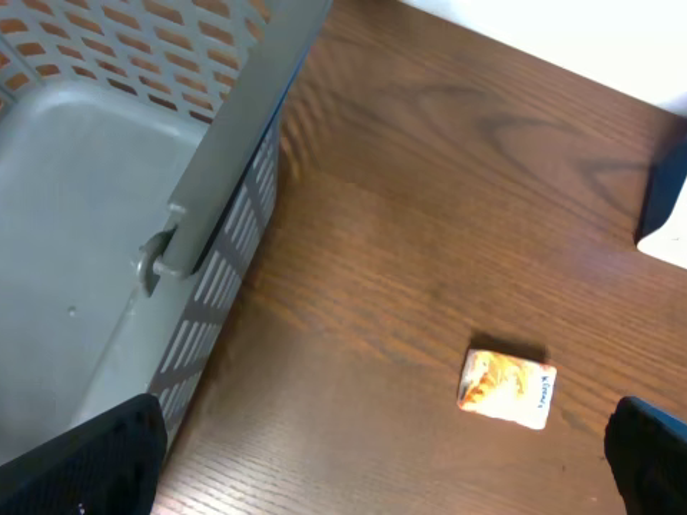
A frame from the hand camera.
1. Between pixel (182, 200) and pixel (254, 385), which is further from where the shot was taken? Return JSON.
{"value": "pixel (254, 385)"}
2. Along the viewing direction, how far away is pixel (113, 116) in m? Return JSON.
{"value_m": 0.416}
3. Quick check: how far is pixel (182, 200) from pixel (113, 116) in m? Return JSON.
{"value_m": 0.281}
4. How far away from the viewer does pixel (5, 309) sit in m? Return JSON.
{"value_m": 0.379}
